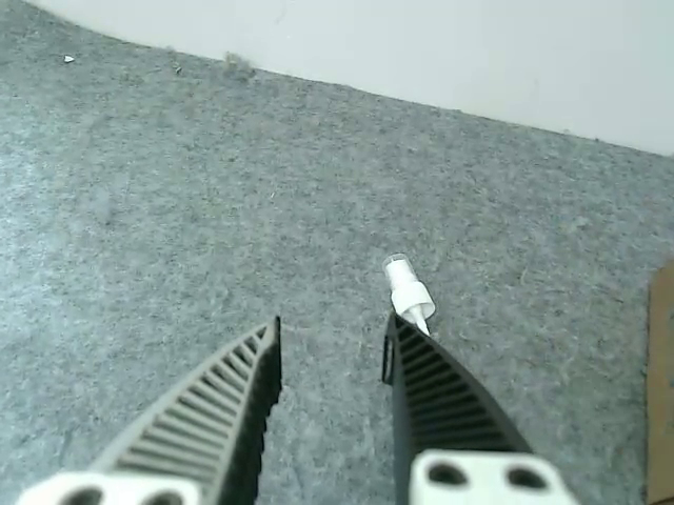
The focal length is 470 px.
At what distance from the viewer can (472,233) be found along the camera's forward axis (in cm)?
30.6

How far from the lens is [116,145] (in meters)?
0.34

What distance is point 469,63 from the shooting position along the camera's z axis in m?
0.38

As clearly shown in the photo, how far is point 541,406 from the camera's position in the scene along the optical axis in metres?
0.25

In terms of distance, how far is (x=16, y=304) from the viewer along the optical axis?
259 millimetres

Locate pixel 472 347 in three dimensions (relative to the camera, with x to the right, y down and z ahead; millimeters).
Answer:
(75, 50, 262)

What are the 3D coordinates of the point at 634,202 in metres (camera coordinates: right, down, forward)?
(0.209, -0.038, 0.333)

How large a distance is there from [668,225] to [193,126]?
34.0 cm

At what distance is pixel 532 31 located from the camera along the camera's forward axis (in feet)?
1.14

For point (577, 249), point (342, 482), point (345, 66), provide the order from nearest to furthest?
point (342, 482) → point (577, 249) → point (345, 66)

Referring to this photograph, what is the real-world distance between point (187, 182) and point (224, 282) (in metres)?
0.08

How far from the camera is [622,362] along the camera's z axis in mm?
263

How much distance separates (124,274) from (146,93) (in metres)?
0.17

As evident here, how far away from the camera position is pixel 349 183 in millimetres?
323

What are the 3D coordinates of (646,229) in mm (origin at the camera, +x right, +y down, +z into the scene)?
(208, -18, 320)

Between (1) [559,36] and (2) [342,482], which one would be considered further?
(1) [559,36]

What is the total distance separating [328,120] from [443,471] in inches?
12.48

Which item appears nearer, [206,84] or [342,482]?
[342,482]

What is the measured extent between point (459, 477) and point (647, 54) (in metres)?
0.38

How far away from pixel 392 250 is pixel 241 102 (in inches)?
6.92

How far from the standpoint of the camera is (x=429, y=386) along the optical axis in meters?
0.10

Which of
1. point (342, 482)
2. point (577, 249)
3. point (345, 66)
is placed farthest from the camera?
point (345, 66)

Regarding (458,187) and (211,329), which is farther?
(458,187)
